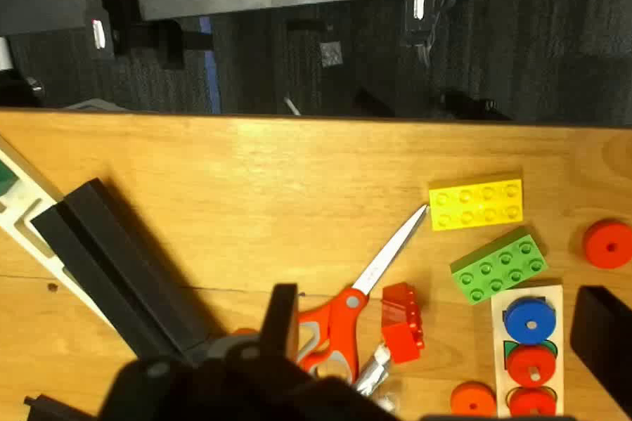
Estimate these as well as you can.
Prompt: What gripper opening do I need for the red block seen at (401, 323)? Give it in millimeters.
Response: 29 mm

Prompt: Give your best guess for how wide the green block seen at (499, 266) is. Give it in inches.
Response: 1.4 in

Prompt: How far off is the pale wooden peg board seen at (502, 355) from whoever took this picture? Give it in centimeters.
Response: 42.0 cm

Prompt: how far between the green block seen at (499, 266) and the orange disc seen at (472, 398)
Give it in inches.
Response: 5.1 in

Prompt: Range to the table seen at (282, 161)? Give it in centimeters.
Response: 39.9 cm

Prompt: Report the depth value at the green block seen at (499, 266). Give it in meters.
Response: 0.385 m

